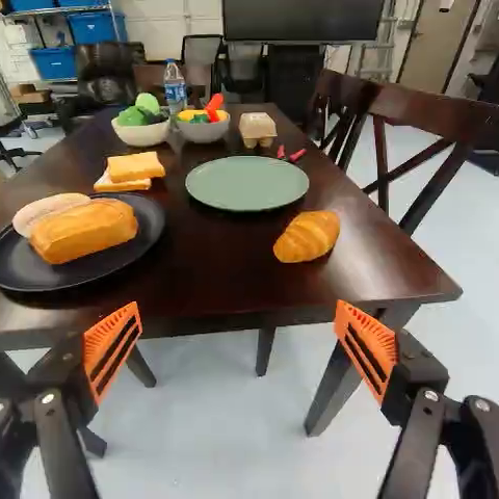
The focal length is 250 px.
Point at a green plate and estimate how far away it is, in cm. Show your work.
Location: (245, 186)
Edge pixels: (185, 184), (309, 184)
Size in the image = 309 - 185 = 124 px
True size ≈ 25.0 cm
Distance = focal length × true size / size in the image = 250 × 25.0 / 124 = 50.4 cm
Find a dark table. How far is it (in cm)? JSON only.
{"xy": [207, 276], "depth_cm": 33.1}
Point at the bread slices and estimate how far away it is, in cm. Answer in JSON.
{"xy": [134, 166], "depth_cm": 52.5}
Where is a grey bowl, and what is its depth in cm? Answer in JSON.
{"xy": [204, 131], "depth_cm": 69.6}
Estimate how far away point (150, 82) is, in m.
1.041
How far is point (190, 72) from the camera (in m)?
1.096
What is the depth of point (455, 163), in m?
0.555
